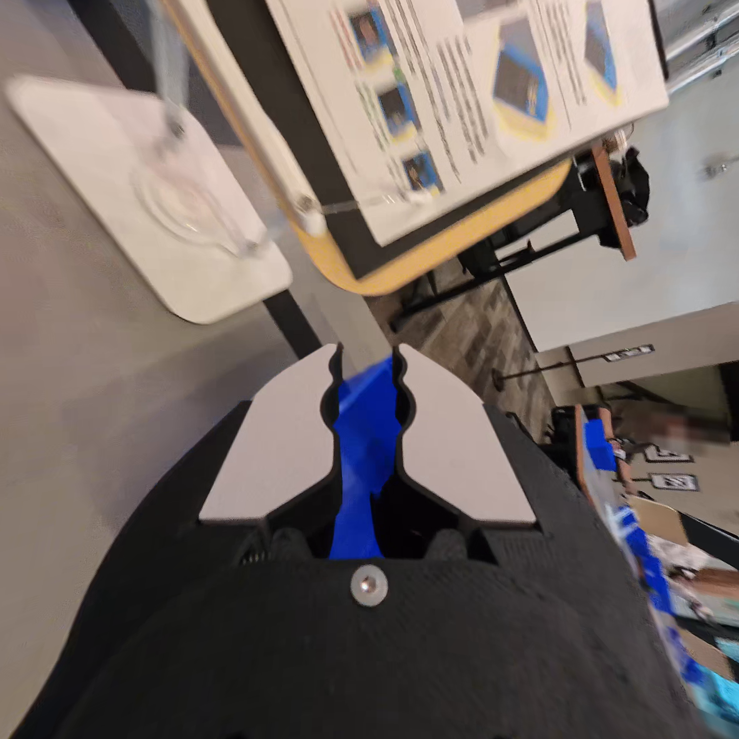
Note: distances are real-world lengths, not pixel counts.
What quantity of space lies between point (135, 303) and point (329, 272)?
181 millimetres

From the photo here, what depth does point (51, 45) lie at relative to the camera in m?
0.273

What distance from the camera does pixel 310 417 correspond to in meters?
0.088

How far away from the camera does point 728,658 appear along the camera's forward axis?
6.606ft

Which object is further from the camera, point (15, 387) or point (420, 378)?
point (15, 387)

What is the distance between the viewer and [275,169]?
0.195 m

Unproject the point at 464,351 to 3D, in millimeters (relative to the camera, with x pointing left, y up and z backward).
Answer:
(-836, 157, -2721)

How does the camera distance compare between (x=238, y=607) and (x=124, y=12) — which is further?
(x=124, y=12)

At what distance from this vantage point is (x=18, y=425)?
20.5 centimetres

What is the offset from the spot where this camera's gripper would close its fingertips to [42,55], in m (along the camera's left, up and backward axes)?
(0.281, 0.261, -0.122)

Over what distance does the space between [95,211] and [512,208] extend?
13.70 inches

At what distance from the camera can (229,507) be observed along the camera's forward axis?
0.064m

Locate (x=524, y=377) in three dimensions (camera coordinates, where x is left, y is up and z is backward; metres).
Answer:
(-1.939, -0.104, -3.891)

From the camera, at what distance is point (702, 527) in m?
1.639

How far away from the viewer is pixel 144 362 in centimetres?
26.7

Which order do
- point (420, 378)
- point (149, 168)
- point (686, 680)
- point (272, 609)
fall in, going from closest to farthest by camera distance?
point (272, 609)
point (420, 378)
point (149, 168)
point (686, 680)

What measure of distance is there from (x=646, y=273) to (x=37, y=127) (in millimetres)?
4720

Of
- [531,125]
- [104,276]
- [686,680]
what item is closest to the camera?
[531,125]

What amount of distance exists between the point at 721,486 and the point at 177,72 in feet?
25.623

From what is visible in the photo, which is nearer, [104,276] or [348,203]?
[348,203]

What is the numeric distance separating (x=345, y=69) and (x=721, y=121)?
4.481 m

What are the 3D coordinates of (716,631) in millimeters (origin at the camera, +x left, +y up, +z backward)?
(-4842, -3660, -4327)

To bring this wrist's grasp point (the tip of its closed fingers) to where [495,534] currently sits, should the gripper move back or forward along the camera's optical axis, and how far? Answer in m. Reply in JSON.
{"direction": "back", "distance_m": 0.083}

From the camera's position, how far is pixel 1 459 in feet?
0.644

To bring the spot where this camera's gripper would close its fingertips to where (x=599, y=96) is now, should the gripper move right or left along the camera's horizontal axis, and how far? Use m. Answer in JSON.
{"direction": "right", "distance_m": 0.184}

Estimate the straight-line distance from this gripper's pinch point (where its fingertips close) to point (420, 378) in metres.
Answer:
0.044

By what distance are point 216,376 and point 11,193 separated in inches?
7.70
